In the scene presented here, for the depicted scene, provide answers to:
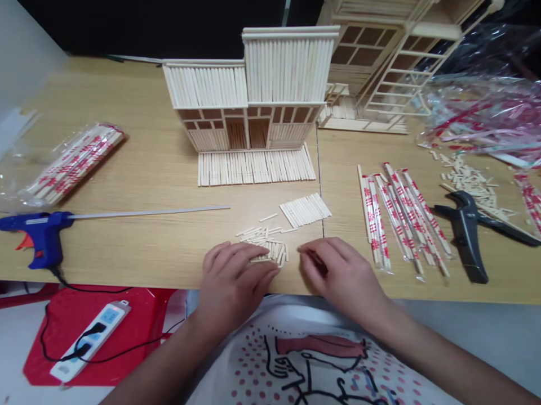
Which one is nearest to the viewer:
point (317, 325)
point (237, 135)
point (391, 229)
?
point (317, 325)

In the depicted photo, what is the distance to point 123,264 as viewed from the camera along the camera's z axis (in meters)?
0.245

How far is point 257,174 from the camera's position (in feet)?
1.066

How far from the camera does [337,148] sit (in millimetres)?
380

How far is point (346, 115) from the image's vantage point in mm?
411

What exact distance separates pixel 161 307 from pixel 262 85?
715 millimetres

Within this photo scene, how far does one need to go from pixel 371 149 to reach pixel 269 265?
362 mm

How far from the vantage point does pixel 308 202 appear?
12.37 inches

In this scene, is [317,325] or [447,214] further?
[447,214]

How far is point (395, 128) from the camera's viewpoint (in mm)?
408

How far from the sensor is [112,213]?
27.4 cm

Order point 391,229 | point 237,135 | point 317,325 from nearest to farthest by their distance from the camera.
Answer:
point 317,325
point 391,229
point 237,135

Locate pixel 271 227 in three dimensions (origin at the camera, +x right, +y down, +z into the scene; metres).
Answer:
(0.000, 0.054, 0.290)

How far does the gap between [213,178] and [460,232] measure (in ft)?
1.426

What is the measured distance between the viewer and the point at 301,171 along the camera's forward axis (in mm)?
338

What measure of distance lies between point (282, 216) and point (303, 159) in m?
0.155

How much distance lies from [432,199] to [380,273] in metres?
0.214

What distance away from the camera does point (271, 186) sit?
1.061 feet

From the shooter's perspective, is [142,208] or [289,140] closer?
[142,208]

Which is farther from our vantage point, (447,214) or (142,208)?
(447,214)

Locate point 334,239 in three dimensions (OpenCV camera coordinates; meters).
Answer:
(0.086, 0.066, 0.252)

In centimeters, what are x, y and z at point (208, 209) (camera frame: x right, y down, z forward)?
(-10.7, 1.5, 29.5)

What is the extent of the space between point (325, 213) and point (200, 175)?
236mm
